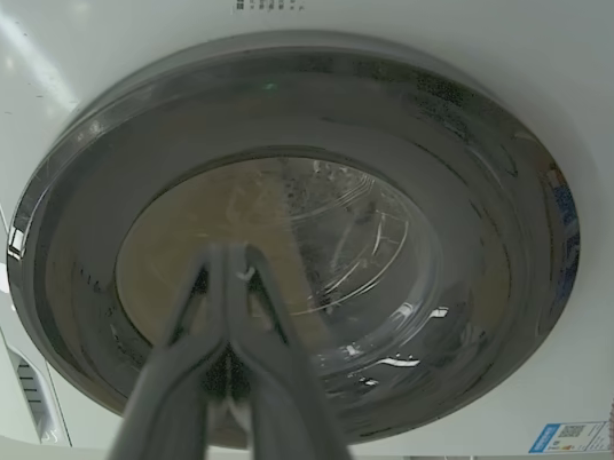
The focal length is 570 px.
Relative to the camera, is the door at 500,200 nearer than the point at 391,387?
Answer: yes
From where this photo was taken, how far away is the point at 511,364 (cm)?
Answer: 58.1 cm
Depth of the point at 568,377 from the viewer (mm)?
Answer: 668 mm
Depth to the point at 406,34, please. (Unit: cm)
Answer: 40.0 cm
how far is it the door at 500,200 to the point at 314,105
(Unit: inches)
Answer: 6.5 in
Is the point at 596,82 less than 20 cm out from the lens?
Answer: no
